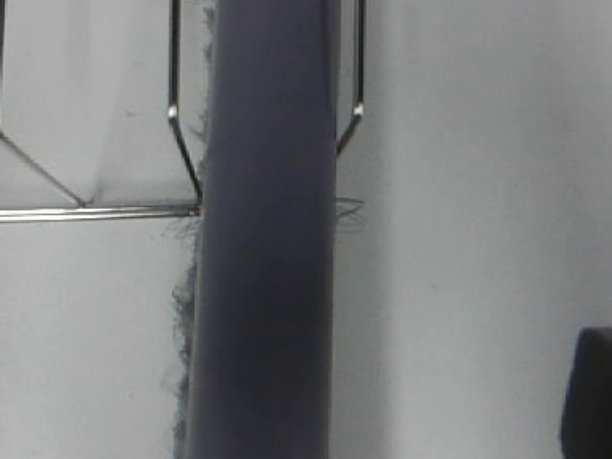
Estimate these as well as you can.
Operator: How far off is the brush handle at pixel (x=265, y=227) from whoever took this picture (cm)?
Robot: 16.9
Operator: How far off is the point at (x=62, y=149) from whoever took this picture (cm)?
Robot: 26.8
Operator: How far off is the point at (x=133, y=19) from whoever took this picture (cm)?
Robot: 27.3
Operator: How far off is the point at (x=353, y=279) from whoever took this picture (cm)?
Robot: 27.2
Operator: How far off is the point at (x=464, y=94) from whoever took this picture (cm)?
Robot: 28.0
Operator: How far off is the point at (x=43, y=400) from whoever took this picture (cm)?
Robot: 26.1
